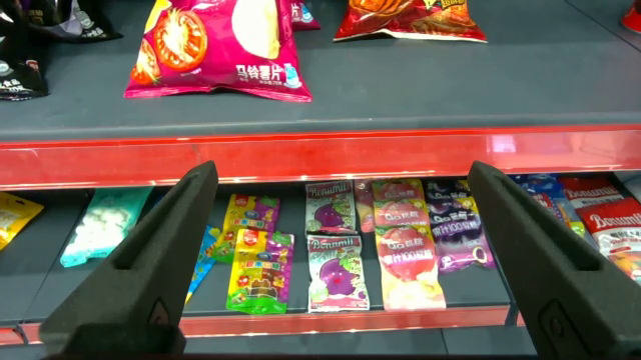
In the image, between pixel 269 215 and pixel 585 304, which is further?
pixel 269 215

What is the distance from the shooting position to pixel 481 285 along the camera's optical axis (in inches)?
24.14

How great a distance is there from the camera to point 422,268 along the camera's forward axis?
0.620m

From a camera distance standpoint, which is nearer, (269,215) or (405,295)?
(405,295)

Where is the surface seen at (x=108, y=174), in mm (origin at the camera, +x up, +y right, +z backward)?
(8, -184, -283)

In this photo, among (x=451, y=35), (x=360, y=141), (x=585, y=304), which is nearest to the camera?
(x=585, y=304)

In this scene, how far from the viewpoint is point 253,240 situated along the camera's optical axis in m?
0.680

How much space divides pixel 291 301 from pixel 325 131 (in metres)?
0.427

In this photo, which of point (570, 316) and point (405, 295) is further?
point (405, 295)

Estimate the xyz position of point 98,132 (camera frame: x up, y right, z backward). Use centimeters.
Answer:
(4.3, -18.5, -27.1)

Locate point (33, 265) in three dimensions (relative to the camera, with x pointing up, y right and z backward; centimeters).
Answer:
(-15.3, -53.8, -61.0)

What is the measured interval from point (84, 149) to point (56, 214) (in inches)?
21.32

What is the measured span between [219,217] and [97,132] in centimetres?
47.1

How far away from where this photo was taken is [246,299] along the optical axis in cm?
59.3

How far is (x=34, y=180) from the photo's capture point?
11.11 inches

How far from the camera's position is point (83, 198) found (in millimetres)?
691

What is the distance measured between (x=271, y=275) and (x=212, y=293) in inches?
4.43

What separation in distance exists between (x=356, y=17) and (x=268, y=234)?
0.463 m

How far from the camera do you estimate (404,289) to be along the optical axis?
59.9 centimetres

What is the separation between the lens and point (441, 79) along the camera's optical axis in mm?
316

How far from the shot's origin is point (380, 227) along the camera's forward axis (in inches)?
26.27

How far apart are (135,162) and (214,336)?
457 mm

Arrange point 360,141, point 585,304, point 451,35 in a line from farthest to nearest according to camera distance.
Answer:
point 451,35 > point 360,141 > point 585,304
